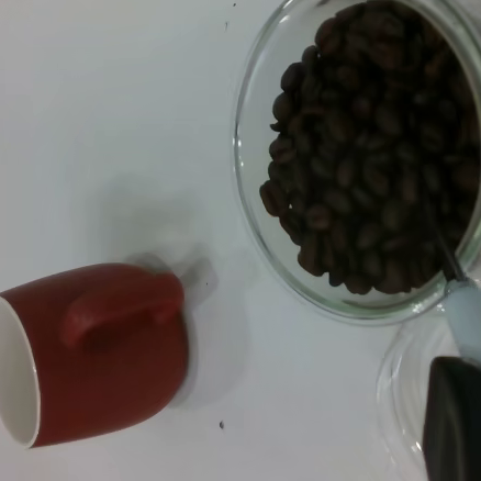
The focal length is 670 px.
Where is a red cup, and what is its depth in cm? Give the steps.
Pixel: (86, 344)
Edges: (70, 270), (106, 432)
Apparent size = √((106 - 70)² + (432 - 270)²) = 166 px
True size ≈ 8.7 cm
Distance = focal length × true size / apparent size = 670 × 8.7 / 166 = 35.1 cm
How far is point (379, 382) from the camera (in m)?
0.270
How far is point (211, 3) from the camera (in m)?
0.318
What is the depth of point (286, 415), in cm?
31.6
